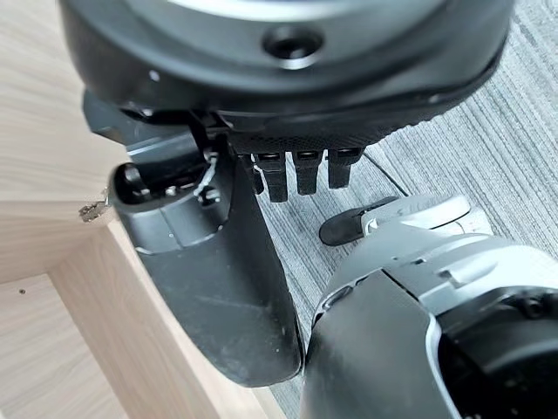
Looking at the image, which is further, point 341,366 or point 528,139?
point 528,139

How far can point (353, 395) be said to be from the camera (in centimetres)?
7.8

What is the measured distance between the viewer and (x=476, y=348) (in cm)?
6.7

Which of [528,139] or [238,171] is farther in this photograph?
[528,139]

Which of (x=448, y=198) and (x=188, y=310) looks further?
(x=448, y=198)

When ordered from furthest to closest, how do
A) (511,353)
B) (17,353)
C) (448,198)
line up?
(17,353)
(448,198)
(511,353)

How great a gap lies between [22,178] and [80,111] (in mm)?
108

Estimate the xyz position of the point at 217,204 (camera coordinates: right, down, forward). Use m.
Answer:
(-0.014, -0.003, 0.062)

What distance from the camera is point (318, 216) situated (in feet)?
1.897

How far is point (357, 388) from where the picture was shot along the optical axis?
0.078 meters

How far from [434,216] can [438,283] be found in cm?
17.2

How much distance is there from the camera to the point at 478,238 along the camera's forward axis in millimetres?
111

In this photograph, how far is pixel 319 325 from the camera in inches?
4.72

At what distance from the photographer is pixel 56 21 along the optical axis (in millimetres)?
221

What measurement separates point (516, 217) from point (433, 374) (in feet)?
2.047

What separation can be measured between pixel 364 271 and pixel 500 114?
1.861ft

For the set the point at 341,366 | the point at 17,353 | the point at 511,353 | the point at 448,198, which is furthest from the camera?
the point at 17,353

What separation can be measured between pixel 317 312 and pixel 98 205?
17.77 inches

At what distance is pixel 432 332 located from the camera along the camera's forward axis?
7.3cm

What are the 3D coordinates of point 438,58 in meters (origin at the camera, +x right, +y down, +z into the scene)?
(0.027, -0.027, 0.045)

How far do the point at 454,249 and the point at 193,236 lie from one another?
105mm

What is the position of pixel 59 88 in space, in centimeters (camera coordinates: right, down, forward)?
(-22.2, -13.1, 26.5)

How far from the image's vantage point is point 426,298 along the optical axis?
0.289 feet
